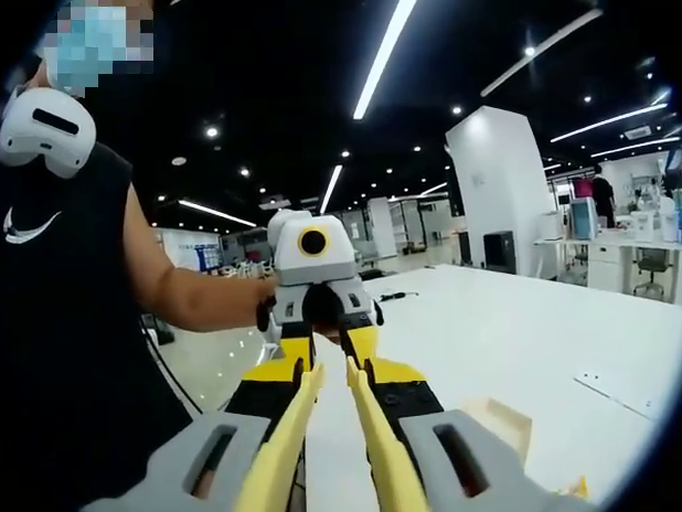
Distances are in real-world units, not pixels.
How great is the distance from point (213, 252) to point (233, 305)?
6063 mm

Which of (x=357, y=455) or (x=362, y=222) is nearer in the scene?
(x=357, y=455)

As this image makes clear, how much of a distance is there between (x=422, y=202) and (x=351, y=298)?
5.679 meters

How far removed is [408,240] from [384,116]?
3.168m

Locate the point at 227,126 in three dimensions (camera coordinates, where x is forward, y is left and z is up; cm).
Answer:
(241.7, 144.6, 168.1)

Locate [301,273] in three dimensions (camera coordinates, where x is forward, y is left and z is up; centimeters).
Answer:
(21.9, 3.7, -1.6)

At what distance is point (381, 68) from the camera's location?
1.562m

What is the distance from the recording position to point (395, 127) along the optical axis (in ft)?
10.405

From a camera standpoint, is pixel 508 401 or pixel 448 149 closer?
pixel 508 401

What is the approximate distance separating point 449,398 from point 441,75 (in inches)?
116.63

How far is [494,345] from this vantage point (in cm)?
53.3

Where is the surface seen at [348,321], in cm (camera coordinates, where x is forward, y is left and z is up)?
(18.2, -0.6, -5.3)

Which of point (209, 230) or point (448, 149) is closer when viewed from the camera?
point (448, 149)

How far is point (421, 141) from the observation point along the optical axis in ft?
12.144

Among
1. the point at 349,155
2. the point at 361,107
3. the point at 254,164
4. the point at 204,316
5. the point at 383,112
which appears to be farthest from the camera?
the point at 349,155

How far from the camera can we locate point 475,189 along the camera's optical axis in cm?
287.8

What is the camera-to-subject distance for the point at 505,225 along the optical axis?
2.420 metres

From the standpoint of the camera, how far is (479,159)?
8.574 feet

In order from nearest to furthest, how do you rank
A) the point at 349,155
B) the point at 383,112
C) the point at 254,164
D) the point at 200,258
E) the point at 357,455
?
the point at 357,455 < the point at 383,112 < the point at 254,164 < the point at 349,155 < the point at 200,258

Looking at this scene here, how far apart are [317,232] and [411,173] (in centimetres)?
553.2

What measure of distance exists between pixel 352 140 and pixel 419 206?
2663 mm

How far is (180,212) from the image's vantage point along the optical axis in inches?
177.58

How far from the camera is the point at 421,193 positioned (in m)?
5.311
